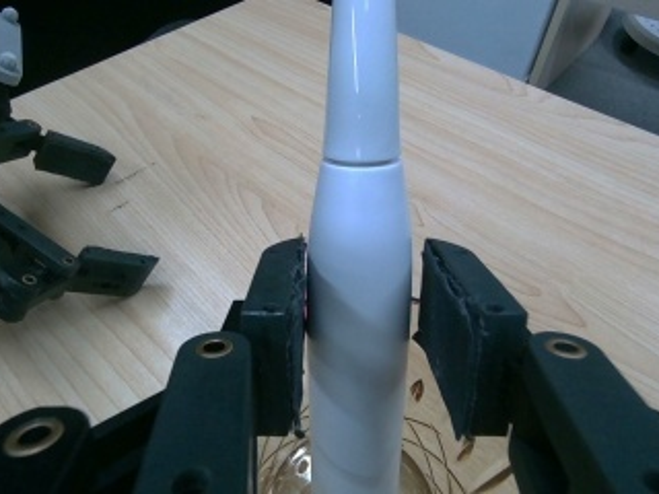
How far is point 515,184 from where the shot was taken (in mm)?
291

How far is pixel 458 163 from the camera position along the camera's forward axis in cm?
30.3

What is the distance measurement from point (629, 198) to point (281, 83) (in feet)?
0.87

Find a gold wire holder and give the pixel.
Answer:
[431, 441]

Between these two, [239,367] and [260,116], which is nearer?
[239,367]

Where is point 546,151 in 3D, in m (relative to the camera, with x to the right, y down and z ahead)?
(0.152, -0.067, 0.313)

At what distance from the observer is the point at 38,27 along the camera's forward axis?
3.772 feet

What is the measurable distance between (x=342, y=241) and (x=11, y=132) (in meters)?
0.24

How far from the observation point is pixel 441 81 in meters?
0.37

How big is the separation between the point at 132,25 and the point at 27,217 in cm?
131.5

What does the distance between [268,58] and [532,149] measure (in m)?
0.23

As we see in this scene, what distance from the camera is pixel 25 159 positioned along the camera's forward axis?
0.31 meters

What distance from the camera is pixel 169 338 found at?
22.3 centimetres

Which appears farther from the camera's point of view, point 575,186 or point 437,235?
point 575,186

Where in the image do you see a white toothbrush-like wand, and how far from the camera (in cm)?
[359, 206], 8.6 cm

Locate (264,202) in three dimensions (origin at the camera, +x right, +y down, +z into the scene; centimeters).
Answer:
(-4.1, -2.8, 28.0)

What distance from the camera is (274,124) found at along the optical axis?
13.01 inches

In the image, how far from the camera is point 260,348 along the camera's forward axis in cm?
7.4

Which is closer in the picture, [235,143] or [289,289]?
[289,289]
